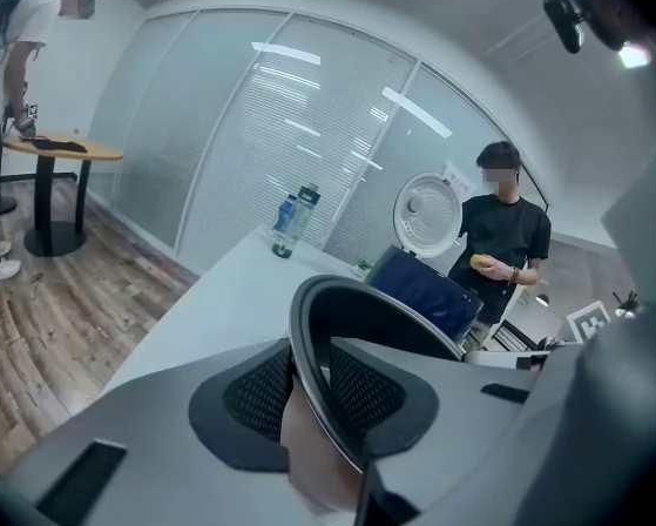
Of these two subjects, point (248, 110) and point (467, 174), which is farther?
point (467, 174)

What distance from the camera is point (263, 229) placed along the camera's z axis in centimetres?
75.8

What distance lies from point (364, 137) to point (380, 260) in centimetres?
101.0

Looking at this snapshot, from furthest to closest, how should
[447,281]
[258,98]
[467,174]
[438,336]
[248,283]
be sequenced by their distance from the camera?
[467,174]
[258,98]
[248,283]
[447,281]
[438,336]

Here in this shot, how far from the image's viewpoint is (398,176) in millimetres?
1110

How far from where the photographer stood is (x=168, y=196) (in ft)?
3.481

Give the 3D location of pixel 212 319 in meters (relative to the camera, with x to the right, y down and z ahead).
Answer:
(-0.164, 0.086, 0.222)

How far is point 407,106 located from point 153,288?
2.154m

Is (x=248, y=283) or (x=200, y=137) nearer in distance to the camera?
(x=248, y=283)

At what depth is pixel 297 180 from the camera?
1.090m

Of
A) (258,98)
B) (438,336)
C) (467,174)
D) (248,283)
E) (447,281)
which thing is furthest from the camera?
(467,174)

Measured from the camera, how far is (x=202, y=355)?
6.63 inches

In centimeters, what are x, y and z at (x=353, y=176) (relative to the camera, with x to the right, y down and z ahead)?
(17.9, -57.0, 110.0)

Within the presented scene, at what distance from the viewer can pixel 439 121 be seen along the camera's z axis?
0.980 meters

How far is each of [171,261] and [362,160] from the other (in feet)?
5.585

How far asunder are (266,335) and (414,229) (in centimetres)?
50.8

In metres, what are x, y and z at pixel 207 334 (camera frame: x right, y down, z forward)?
(-0.157, 0.097, 0.197)

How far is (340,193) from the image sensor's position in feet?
3.713

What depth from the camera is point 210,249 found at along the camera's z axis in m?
1.212

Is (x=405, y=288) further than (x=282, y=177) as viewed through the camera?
No

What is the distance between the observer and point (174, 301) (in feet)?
2.947

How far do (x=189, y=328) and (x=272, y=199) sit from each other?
1.091 meters

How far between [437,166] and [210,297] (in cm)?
149.5
